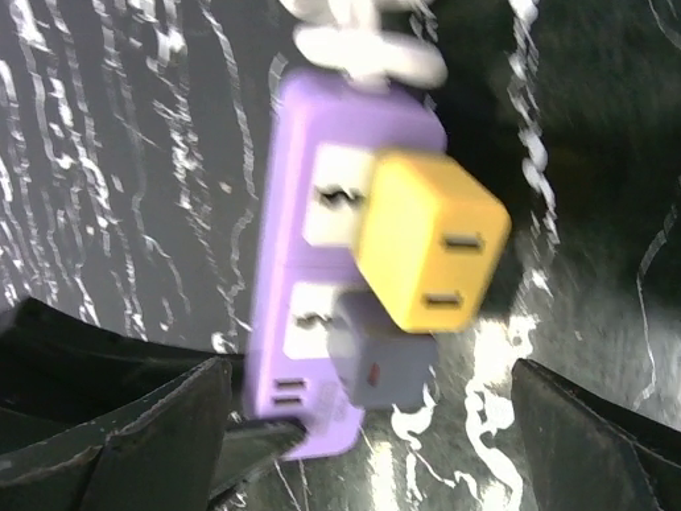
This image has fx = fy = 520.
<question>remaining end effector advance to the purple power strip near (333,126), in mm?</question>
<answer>Roughly 54 mm.</answer>
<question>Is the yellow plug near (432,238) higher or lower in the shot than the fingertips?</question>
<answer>The yellow plug near (432,238) is higher in the shot.</answer>
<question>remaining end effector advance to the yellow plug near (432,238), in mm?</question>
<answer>Roughly 18 mm.</answer>
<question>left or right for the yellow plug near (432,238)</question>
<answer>Right!</answer>
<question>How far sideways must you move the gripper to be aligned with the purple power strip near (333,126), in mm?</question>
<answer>It's 10 mm to the left.</answer>
